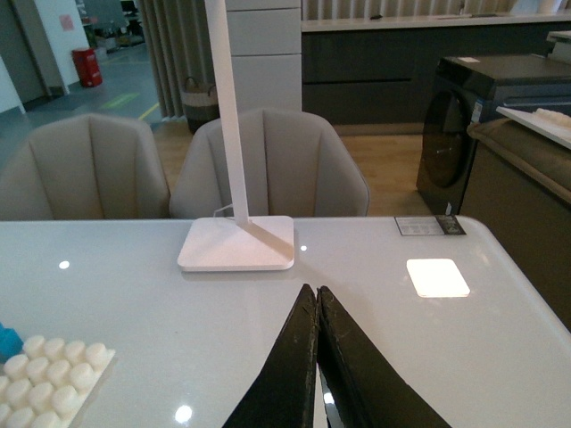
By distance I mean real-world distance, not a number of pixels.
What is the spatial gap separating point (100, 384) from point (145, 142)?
0.631 m

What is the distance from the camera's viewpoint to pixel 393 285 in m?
0.635

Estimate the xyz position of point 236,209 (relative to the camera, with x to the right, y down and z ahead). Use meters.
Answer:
(-0.100, -0.019, 0.728)

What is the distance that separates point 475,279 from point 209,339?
47.9 centimetres

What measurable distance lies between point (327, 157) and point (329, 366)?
2.774ft

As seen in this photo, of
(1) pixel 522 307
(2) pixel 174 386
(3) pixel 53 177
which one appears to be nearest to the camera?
(2) pixel 174 386

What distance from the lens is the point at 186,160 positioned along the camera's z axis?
893 mm

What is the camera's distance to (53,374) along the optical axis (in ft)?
1.489

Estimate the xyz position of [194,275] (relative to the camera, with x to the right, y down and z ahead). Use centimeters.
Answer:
(-17.2, 10.8, 67.3)

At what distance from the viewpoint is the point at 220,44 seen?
22.88 inches

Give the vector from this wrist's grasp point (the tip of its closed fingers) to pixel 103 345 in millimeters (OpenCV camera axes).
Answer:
(-263, 156, 394)

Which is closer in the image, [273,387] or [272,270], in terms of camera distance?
[273,387]

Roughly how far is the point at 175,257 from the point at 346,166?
461 mm

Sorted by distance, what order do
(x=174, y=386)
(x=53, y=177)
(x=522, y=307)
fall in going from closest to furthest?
1. (x=174, y=386)
2. (x=522, y=307)
3. (x=53, y=177)

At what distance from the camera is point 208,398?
18.03 inches

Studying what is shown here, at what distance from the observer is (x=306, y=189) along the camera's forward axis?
942 millimetres

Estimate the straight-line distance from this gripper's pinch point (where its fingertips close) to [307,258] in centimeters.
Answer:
61.5

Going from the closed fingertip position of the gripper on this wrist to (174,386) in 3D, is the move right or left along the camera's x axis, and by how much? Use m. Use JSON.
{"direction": "left", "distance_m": 0.156}

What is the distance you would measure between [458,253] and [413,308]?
0.198 meters

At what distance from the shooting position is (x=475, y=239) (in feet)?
2.454

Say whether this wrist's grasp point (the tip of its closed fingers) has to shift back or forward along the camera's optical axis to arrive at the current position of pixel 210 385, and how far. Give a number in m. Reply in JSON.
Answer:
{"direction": "forward", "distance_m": 0.374}

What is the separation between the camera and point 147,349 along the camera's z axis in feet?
1.698

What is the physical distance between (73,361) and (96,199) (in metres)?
0.606

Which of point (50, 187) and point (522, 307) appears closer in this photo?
point (522, 307)

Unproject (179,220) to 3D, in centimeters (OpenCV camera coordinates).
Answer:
(-25.2, 0.6, 84.3)

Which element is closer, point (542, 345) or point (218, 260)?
point (542, 345)

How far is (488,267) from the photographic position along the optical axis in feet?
2.197
